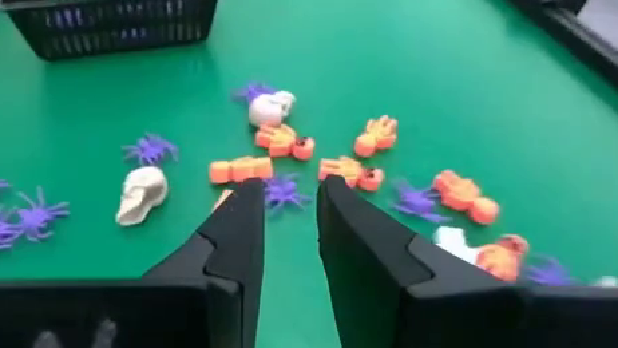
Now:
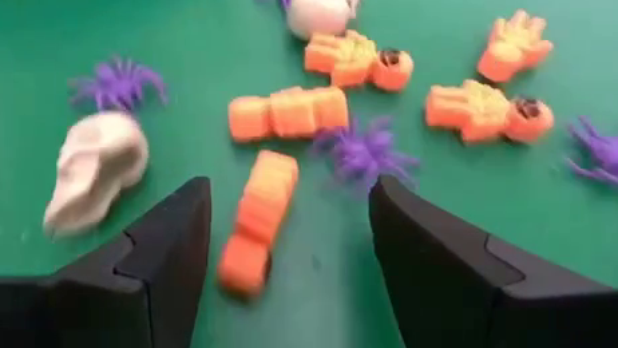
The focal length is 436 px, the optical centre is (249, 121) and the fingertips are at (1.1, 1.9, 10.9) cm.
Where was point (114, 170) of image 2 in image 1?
[150, 197]
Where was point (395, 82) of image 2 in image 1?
[303, 155]
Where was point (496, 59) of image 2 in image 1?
[361, 144]
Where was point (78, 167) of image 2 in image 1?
[134, 194]
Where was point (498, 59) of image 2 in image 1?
[362, 144]
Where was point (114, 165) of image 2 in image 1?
[151, 194]
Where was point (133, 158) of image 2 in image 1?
[160, 191]
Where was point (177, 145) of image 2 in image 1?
[181, 185]
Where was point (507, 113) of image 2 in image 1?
[359, 175]
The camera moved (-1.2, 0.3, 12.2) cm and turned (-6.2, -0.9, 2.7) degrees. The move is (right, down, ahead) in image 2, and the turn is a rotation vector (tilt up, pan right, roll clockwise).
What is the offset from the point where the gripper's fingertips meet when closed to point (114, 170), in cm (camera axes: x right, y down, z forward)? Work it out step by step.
Same point in image 1: (150, 197)
Lens distortion: small
Corrected for the turn = (150, 197) rotated by (6.2, 0.9, -2.7) degrees = (161, 153)
Shift in x = 161 - 114 = 47 px
Pixels from centre = 161 - 249 = -88 px
Depth = (focal length · move right - pixels from centre · move ahead) / shift = (436 · (-1.2) - (-88) · 12.2) / 47 = (-523.2 - (-1073.6)) / 47 = 550.4 / 47 = 11.7 cm
Right of the camera = (x - centre x) · depth / focal length = (114 - 249) · 11.7 / 436 = -3.6 cm
Down from the camera = (y - centre y) · depth / focal length = (170 - 121) · 11.7 / 436 = 1.3 cm
From the fingertips = (right, down, depth) - fingertips = (-3.6, 1.3, 11.7) - (1.1, 1.9, 10.9) = (-4.7, -0.6, 0.8) cm
Between the fingers? maybe
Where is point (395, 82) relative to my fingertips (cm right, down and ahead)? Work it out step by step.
Same point in image 1: (303, 155)
Lens distortion: small
Corrected for the turn = (303, 155) rotated by (6.2, 0.9, -2.7) degrees = (310, 105)
Shift in x = 310 - 395 = -85 px
Pixels from centre = 310 - 249 = 61 px
Depth = (focal length · move right - pixels from centre · move ahead) / shift = (436 · (-1.2) - 61 · 12.2) / (-85) = (-523.2 - 744.2) / (-85) = -1267.4 / (-85) = 14.9 cm
Right of the camera = (x - centre x) · depth / focal length = (395 - 249) · 14.9 / 436 = 5.0 cm
Down from the camera = (y - centre y) · depth / focal length = (82 - 121) · 14.9 / 436 = -1.3 cm
From the fingertips = (right, down, depth) - fingertips = (5.0, -1.3, 14.9) - (1.1, 1.9, 10.9) = (3.9, -3.2, 4.0) cm
Between the fingers? no
